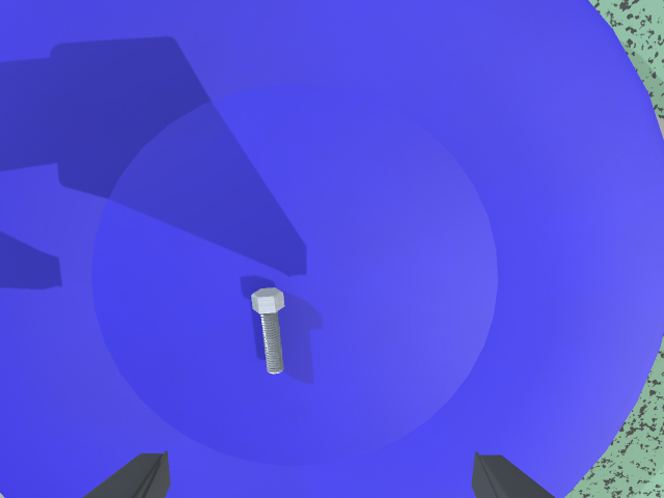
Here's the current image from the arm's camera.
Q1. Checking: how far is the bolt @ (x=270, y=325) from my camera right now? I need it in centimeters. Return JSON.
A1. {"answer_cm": 15.9}

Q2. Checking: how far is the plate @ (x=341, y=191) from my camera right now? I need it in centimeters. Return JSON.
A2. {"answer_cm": 15.5}

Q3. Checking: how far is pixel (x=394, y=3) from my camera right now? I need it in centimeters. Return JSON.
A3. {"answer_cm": 13.3}

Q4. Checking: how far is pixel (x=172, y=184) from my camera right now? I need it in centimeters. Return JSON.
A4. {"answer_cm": 15.2}

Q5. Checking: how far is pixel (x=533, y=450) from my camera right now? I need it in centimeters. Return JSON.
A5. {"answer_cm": 17.4}

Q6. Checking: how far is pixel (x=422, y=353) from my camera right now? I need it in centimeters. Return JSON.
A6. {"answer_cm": 17.3}

